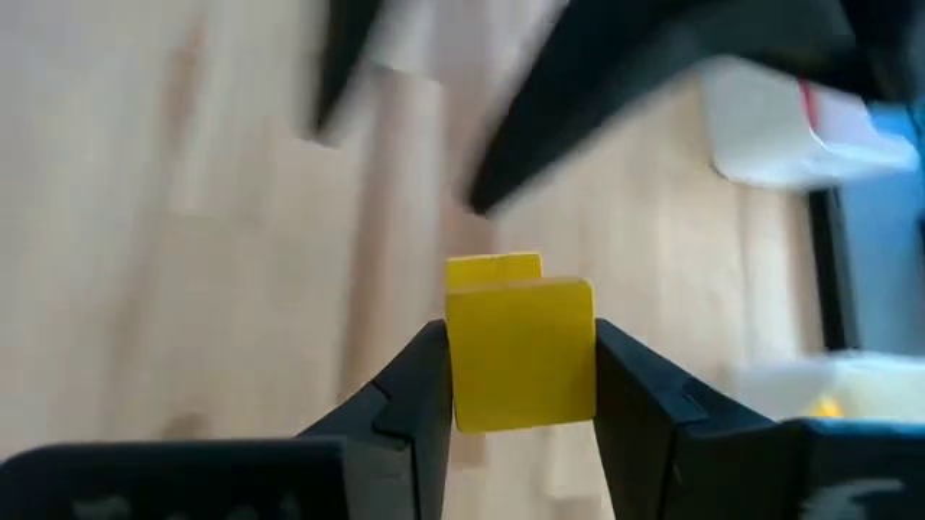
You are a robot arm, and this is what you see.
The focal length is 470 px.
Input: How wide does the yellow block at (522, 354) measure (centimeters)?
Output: 2.8 cm
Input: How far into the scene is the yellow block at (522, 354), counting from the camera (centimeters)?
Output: 9.2 cm
